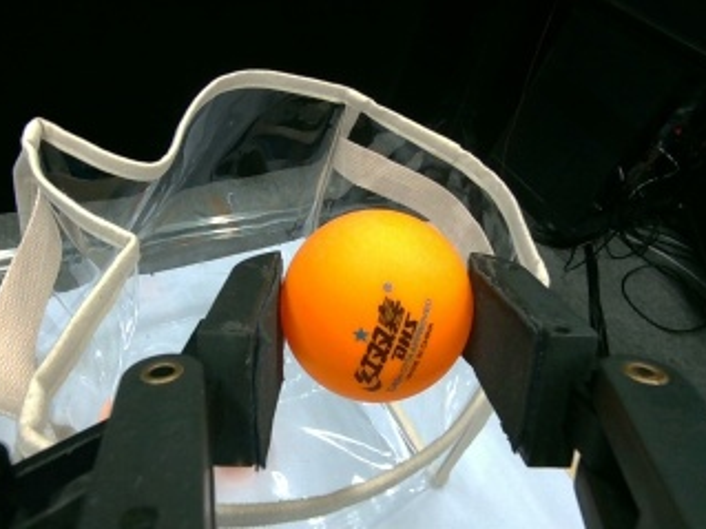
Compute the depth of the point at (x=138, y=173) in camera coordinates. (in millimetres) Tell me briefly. Estimated at 232 mm.
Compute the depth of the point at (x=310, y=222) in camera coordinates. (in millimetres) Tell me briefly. Estimated at 382 mm.
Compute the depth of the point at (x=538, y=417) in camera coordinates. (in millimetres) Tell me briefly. Estimated at 73 mm.
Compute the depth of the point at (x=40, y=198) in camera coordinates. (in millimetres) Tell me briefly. Estimated at 234 mm.
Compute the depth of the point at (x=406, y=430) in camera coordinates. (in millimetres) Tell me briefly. Estimated at 370 mm.
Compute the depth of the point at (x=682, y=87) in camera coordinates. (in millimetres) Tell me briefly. Estimated at 1425 mm.
